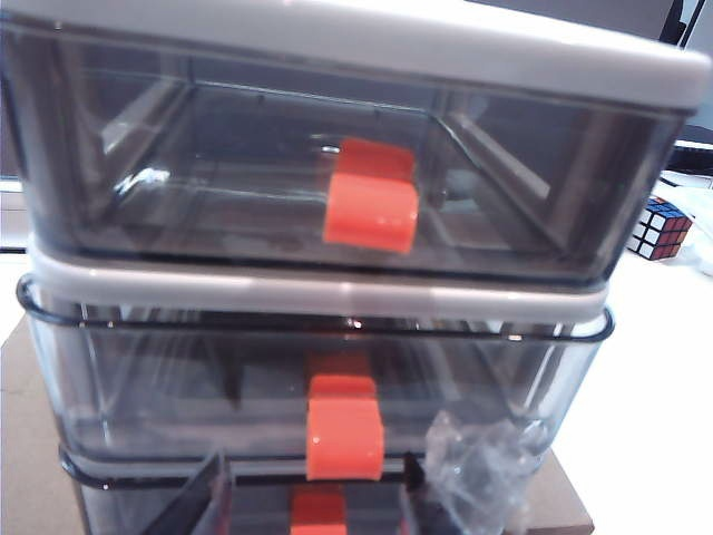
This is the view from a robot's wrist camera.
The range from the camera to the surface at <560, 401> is 5.6 inches.
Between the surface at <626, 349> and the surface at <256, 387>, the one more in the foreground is the surface at <256, 387>.
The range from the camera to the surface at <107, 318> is 4.2 inches.
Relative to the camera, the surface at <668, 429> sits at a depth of 15.2 inches.
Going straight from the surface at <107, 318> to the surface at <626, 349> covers 19.0 inches.
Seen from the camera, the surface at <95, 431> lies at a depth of 4.8 inches.
